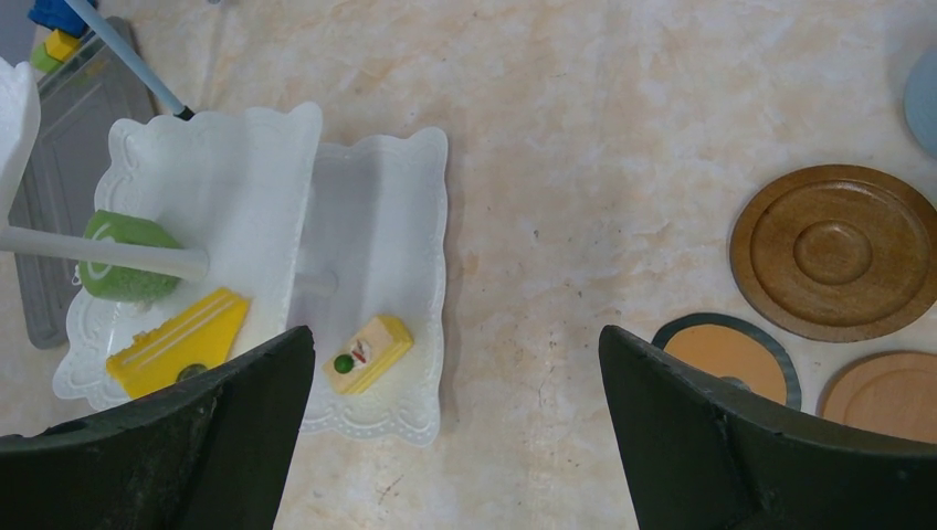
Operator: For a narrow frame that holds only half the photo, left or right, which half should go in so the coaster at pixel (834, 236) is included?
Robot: right
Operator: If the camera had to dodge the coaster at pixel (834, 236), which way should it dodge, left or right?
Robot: left
